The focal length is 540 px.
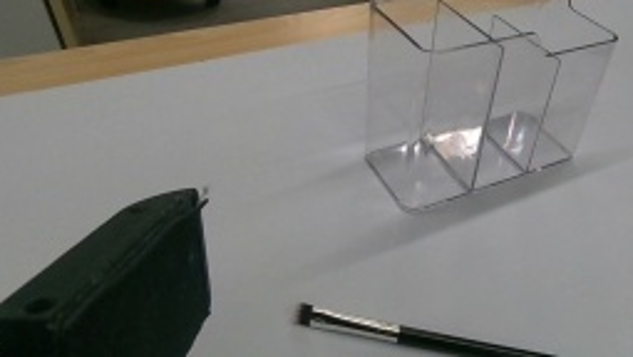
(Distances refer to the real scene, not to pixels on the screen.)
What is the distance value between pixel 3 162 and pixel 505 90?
28.9 centimetres

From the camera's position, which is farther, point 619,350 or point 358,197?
point 358,197

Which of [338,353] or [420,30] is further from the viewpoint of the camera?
[420,30]

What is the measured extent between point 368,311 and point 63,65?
34.4cm

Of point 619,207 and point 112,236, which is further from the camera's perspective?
point 619,207

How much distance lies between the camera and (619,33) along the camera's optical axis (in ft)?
1.52

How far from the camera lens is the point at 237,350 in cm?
24.0

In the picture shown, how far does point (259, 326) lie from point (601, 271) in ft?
0.57

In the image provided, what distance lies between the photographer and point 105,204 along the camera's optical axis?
1.024 feet

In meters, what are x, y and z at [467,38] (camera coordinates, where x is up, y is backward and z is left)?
(0.081, -0.301, -0.088)

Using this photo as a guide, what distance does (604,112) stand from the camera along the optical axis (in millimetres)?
367

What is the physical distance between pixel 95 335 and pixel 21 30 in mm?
1474

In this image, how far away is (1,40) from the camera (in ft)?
4.38

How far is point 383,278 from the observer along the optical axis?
264 mm

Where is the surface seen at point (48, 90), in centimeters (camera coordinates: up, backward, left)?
(6.1, -39.9, 18.2)

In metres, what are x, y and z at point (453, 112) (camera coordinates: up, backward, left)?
(0.032, -0.258, -0.067)

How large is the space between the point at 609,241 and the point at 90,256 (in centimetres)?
27.7

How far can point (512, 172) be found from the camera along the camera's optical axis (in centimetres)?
30.9

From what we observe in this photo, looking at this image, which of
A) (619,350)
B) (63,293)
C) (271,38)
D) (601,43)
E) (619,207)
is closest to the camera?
(63,293)

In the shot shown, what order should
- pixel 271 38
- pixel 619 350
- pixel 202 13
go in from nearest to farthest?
pixel 619 350, pixel 271 38, pixel 202 13

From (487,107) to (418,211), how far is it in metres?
0.07

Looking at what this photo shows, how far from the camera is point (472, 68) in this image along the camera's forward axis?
9.56 inches

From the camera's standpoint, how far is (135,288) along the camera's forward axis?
75 mm
